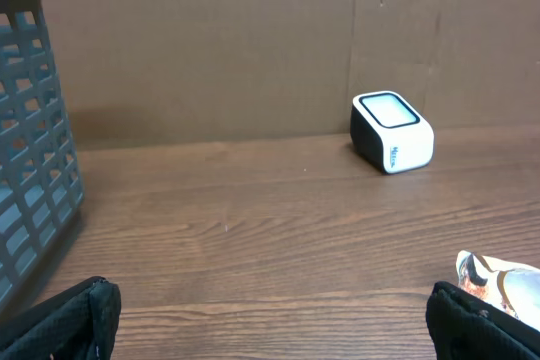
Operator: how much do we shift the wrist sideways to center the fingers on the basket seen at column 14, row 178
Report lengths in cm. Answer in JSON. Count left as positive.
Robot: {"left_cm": 21.1}
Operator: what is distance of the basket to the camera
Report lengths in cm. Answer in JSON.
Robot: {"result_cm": 26.5}
